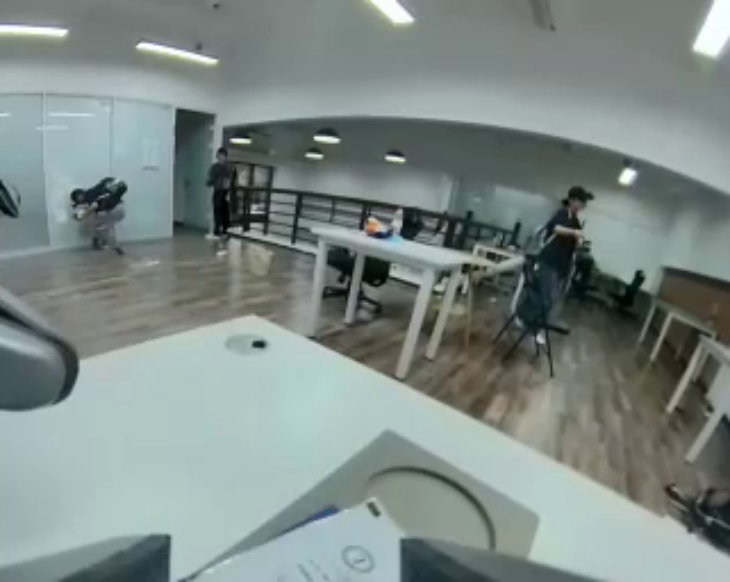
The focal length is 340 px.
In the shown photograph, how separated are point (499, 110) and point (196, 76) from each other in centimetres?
446.4

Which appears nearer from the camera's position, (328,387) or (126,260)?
(328,387)

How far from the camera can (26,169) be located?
3.189 meters

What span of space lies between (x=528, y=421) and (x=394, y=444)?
6.570 ft

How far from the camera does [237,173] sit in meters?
5.512

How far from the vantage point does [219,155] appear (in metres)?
5.292

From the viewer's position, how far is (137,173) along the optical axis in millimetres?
4575

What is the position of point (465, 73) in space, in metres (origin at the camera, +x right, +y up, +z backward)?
(1.191, 2.461, -3.823)

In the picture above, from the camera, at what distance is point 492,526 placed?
0.165 meters

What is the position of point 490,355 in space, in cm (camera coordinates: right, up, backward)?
(99.8, -47.9, -271.2)

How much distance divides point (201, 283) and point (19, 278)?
2044 mm

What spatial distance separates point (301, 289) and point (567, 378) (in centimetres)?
254.2

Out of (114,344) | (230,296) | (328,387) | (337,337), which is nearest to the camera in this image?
(328,387)

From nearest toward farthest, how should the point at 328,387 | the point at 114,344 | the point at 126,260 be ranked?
the point at 328,387 < the point at 114,344 < the point at 126,260

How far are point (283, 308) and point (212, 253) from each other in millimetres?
2186

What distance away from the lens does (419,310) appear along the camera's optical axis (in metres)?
1.920

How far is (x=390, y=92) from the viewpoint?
426.3 centimetres

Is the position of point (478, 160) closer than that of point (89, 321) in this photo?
No

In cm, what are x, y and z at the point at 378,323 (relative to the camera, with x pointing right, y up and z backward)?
(11.7, -26.8, -287.9)

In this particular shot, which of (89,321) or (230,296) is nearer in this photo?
(89,321)

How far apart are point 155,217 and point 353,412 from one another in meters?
5.843

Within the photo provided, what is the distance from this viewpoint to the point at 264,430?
0.294 metres

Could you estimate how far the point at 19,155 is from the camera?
10.093ft
